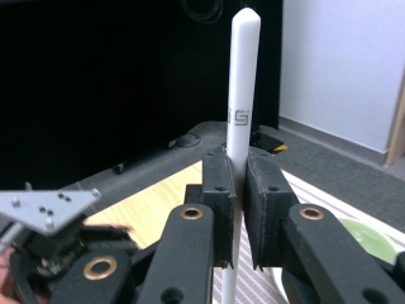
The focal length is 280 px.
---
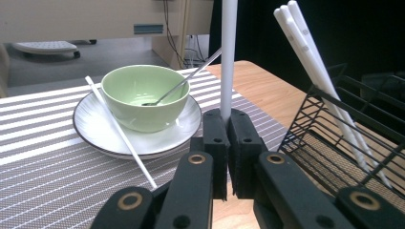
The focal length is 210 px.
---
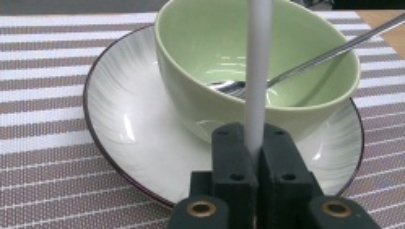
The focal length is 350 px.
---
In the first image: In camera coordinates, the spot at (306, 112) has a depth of 5.9 feet.
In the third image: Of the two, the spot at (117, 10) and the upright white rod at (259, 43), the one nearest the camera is the upright white rod at (259, 43).
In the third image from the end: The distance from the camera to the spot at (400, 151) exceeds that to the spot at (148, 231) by 3.1 feet.
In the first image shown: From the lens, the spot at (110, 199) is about 5.2 feet away.
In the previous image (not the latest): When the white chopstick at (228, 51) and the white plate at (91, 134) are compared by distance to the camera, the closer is the white chopstick.
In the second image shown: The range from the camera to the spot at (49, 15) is 3.6 feet.
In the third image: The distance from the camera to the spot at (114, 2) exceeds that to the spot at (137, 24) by 3.7 feet.
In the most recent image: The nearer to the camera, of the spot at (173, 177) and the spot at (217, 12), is the spot at (173, 177).
